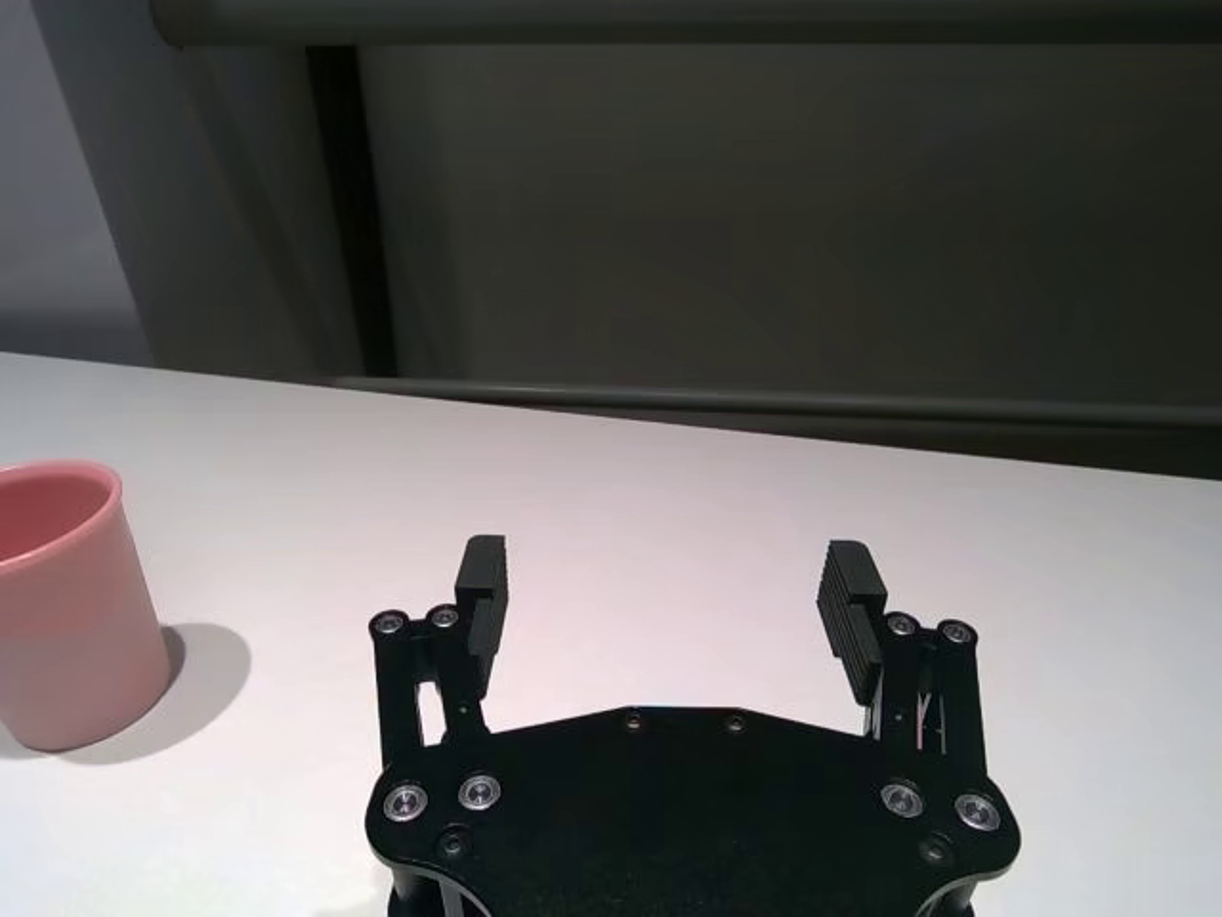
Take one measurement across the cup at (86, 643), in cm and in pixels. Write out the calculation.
True span ≈ 9.8 cm
Edge pixels: (86, 463), (86, 746)
Apparent span = 746 − 463 = 283 px
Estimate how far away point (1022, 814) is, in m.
0.236
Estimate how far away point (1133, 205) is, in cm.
80.9
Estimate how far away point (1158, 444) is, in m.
0.912
